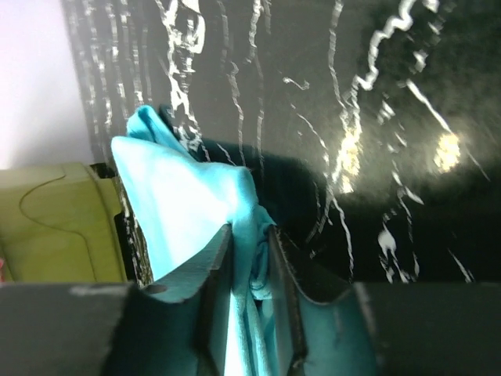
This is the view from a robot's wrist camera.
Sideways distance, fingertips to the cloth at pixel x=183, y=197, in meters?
The left-right offset of the cloth at pixel x=183, y=197 with respect to the end effector is 0.040 m left.
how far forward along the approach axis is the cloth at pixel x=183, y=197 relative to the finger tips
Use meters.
The gripper's remaining advance to be level with the cloth at pixel x=183, y=197 is 0.035 m.
